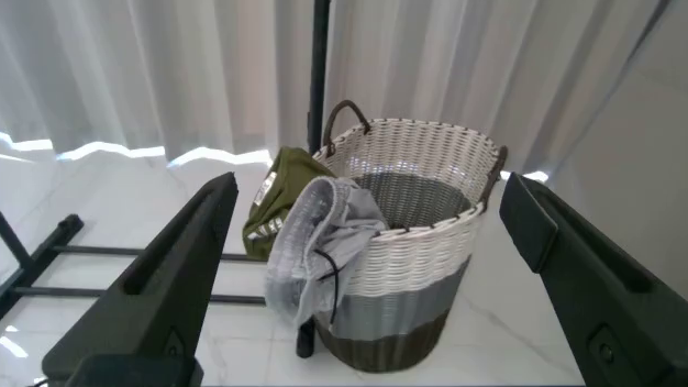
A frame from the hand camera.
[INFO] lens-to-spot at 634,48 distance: 45 in
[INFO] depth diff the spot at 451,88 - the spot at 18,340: 19 in
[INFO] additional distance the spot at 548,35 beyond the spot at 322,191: 29 in
